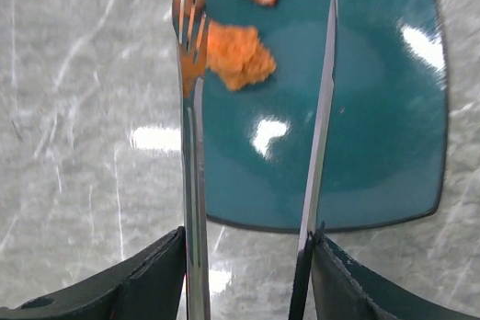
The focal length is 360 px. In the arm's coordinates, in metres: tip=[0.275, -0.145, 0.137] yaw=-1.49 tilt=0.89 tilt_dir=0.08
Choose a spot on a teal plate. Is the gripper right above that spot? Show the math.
Teal plate: pixel (385, 156)
Going straight down, the gripper lands at: (255, 223)
Offset right in the picture ~ 0.092 m
Offset up in the picture ~ 0.048 m
Picture right, in the arm's axes = (cos(yaw), sin(yaw)) = (cos(-1.49), sin(-1.49)) = (0.081, -0.997)
Picture up, in the arm's axes = (-sin(yaw), cos(yaw)) = (0.997, 0.081)
Move = offset right * picture right + offset up * picture up = 0.092 * (0.081, -0.997) + 0.048 * (0.997, 0.081) = (0.055, -0.088) m
New position = tip + move = (0.275, -0.145) + (0.055, -0.088) = (0.330, -0.233) m
Distance to move = sqrt(0.055**2 + (-0.088)**2) = 0.104 m
Lined up (within 0.02 m)? 0.104 >= 0.02, so no
